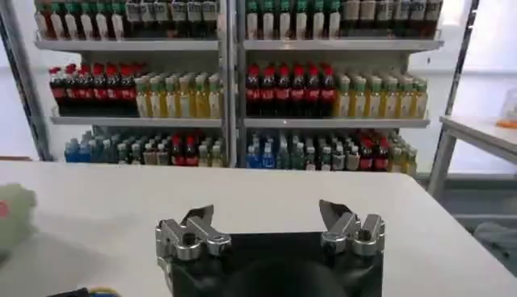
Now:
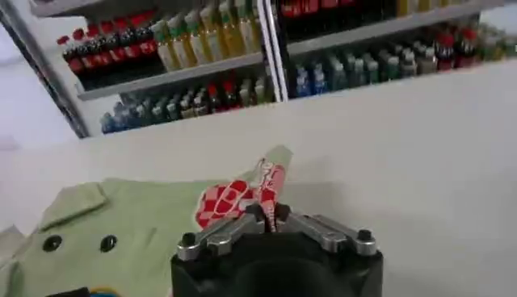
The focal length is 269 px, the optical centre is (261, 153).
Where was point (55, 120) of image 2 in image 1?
[18, 132]
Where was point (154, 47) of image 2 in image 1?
[134, 95]
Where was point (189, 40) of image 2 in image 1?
[165, 97]
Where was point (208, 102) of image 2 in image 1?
[169, 150]
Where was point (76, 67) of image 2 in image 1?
[59, 94]
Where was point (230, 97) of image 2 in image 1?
[190, 150]
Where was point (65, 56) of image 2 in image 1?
[52, 83]
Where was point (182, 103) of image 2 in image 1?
[147, 146]
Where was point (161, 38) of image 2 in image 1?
[141, 89]
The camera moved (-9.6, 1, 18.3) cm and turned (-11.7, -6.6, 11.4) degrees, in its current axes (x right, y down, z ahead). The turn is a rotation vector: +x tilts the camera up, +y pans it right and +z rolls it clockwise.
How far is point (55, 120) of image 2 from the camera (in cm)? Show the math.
In image 1: (18, 132)
Lens distortion: small
Corrected for the turn = (18, 132) rotated by (11.7, 6.6, -11.4) degrees = (61, 123)
Disparity in x = 61 - 55 = 6 px, too small to triangulate
Estimated depth ≈ 203.2 cm
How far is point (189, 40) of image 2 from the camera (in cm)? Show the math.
In image 1: (165, 97)
Lens distortion: small
Corrected for the turn = (165, 97) rotated by (11.7, 6.6, -11.4) degrees = (179, 58)
Disparity in y = 58 - 40 = 18 px
Pixels from centre = 58 - 153 = -95 px
Depth = (focal length * move down - pixels from centre * move ahead) / disparity = (269 * 1 - (-95) * 18.3) / 18 = (269 - (-1738.5)) / 18 = 2007.5 / 18 = 111.5 cm
